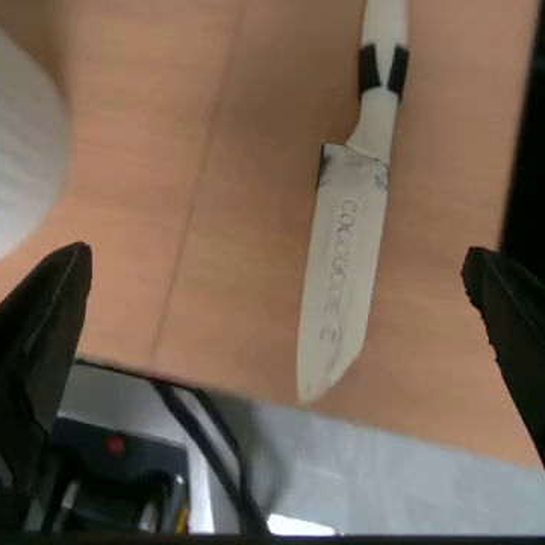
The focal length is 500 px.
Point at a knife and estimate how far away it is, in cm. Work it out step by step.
Position in the image: (353, 179)
Endpoints: (317, 195), (385, 206)
Apparent size = √((385 - 317)² + (206 - 195)²) = 69 px
Real size ≈ 4.3 cm
Distance = focal length × real size / apparent size = 500 × 4.3 / 69 = 31.2 cm
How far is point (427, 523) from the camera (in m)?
1.017
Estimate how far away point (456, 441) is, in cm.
30.8
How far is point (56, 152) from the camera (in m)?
0.340
